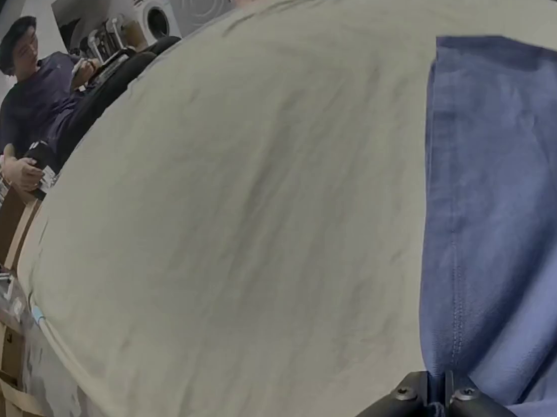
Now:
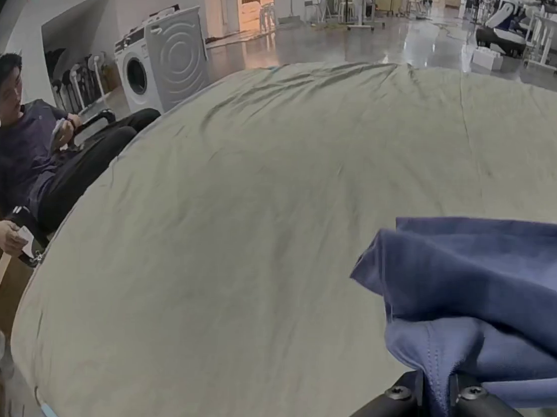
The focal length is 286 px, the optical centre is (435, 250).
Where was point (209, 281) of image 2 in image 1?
[207, 142]
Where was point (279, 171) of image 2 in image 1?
[298, 50]
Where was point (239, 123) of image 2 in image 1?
[260, 27]
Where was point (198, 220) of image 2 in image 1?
[208, 98]
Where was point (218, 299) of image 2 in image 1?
[213, 155]
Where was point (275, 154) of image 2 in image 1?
[295, 40]
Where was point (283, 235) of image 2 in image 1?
[294, 93]
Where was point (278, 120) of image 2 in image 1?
[301, 19]
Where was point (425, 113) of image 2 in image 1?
[458, 10]
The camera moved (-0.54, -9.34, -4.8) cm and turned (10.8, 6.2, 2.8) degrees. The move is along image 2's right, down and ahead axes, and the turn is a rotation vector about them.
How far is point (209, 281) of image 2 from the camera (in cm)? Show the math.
Match in image 1: (207, 142)
Lens distortion: too large to triangulate
Estimated depth ≈ 25.4 cm
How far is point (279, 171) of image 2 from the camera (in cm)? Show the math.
Match in image 1: (298, 50)
Lens distortion: too large to triangulate
Estimated depth ≈ 38.5 cm
